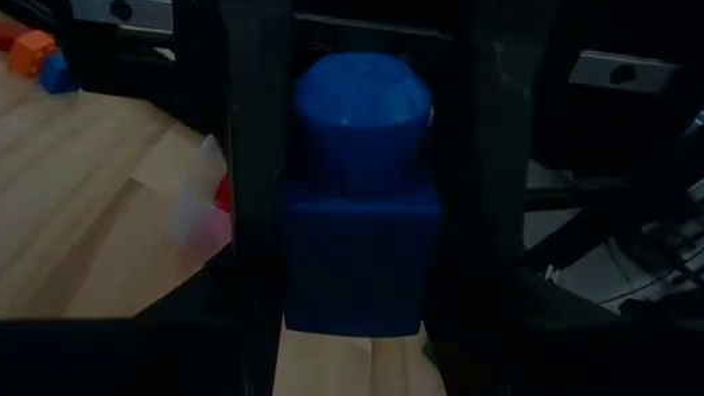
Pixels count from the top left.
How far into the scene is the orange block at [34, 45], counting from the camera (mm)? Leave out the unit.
404
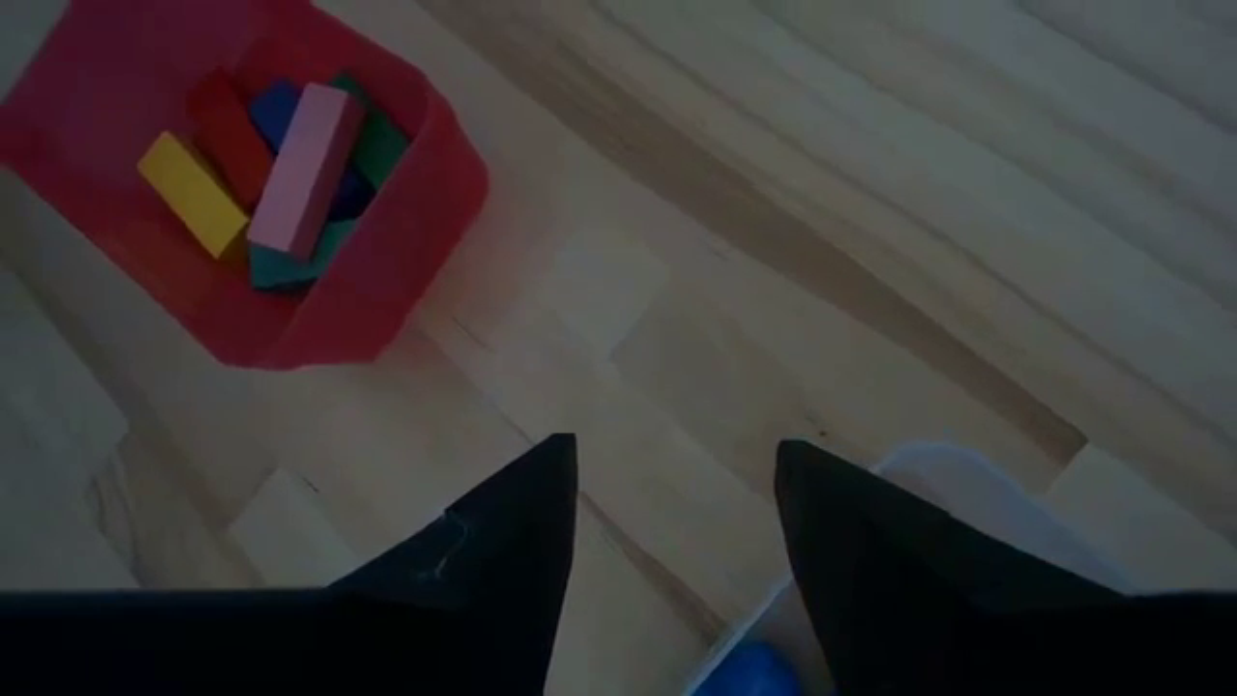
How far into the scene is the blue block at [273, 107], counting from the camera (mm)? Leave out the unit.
295
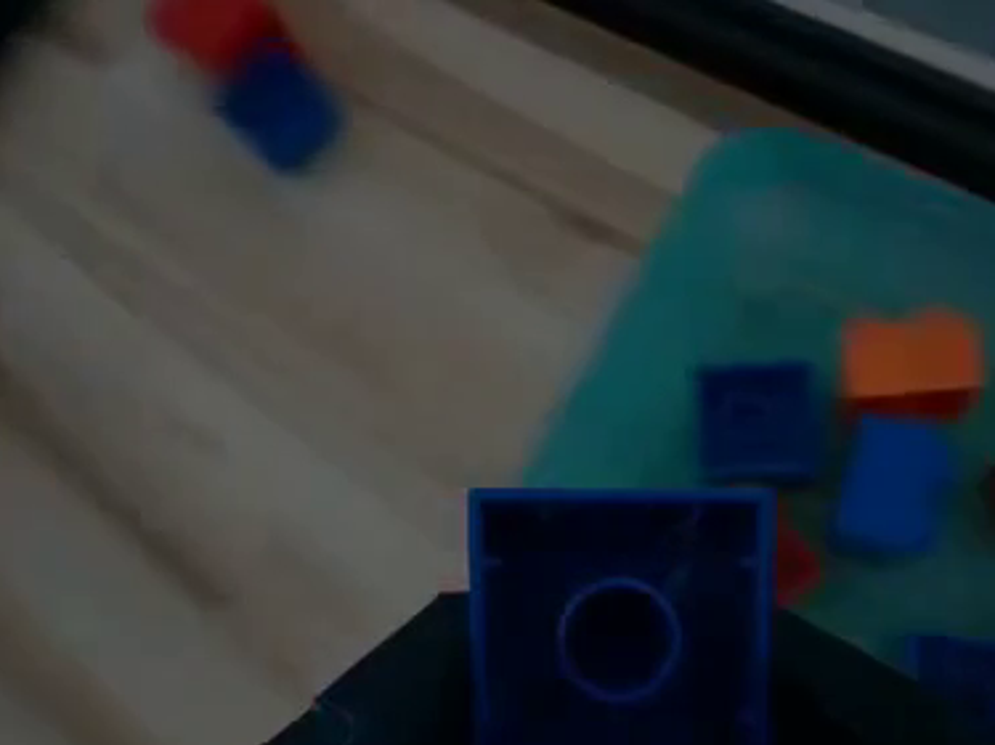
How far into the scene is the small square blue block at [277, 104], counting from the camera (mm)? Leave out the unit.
311
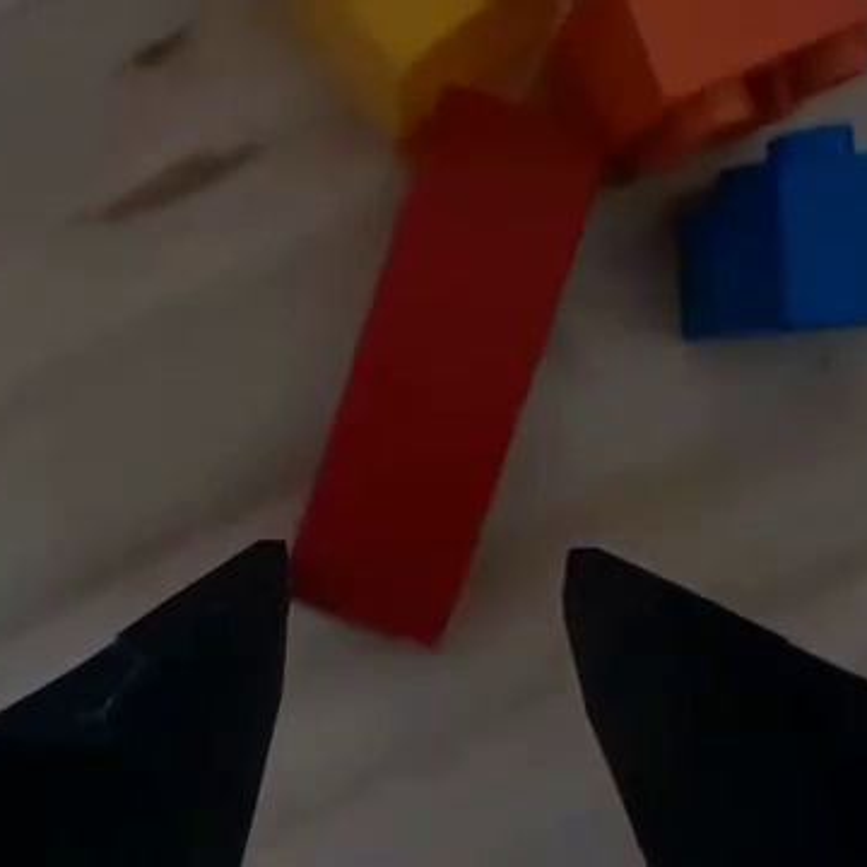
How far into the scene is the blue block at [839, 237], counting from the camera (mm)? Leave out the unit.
92
